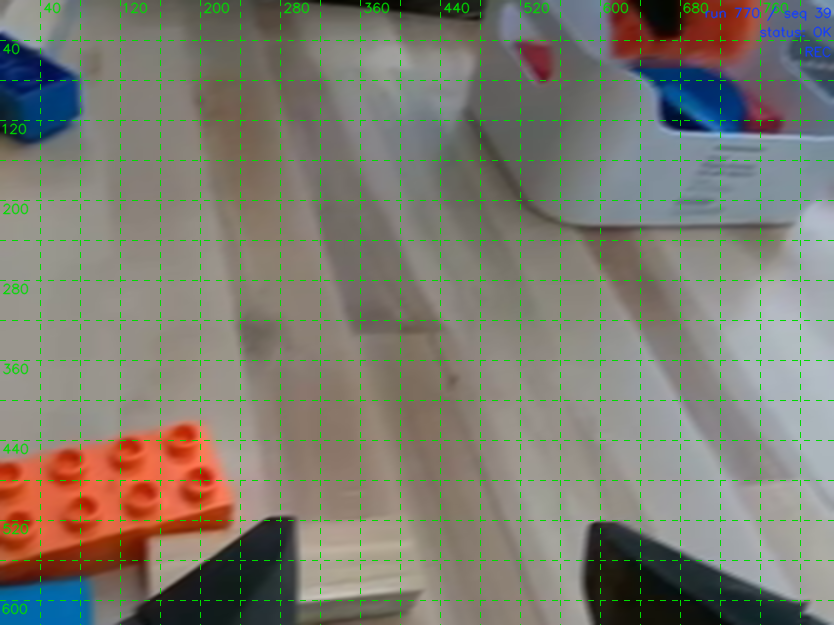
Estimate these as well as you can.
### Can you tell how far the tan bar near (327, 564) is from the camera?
About 214 millimetres.

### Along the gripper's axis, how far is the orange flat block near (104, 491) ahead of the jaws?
92 millimetres or so.

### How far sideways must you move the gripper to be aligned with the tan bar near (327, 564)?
It comes to 24 millimetres to the left.

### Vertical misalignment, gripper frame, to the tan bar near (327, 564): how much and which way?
Just 57 millimetres down.

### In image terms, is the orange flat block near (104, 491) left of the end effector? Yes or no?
yes

